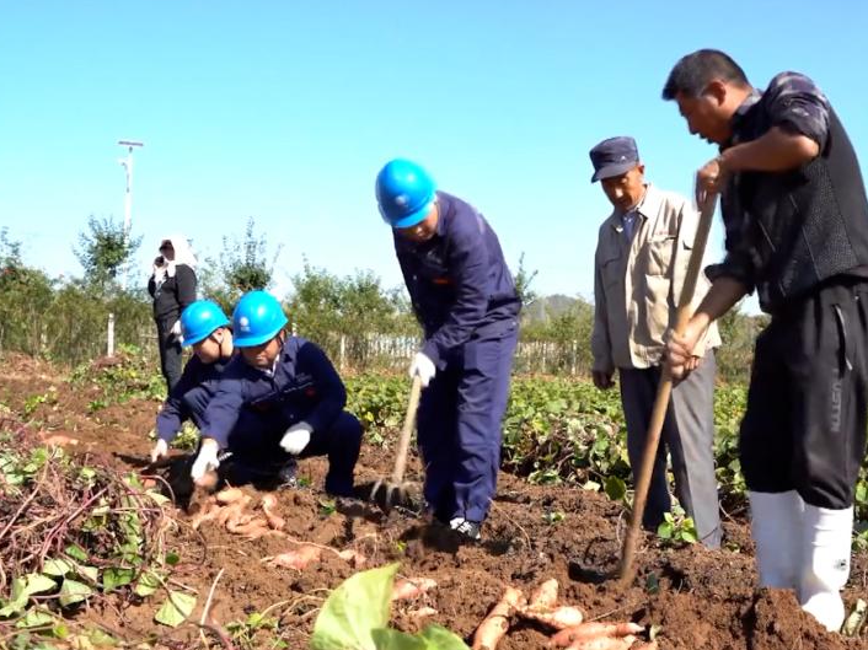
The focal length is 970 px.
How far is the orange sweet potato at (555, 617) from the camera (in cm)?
275.0
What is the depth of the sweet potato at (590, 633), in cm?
265.0
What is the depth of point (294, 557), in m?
3.605
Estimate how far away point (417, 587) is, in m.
3.064
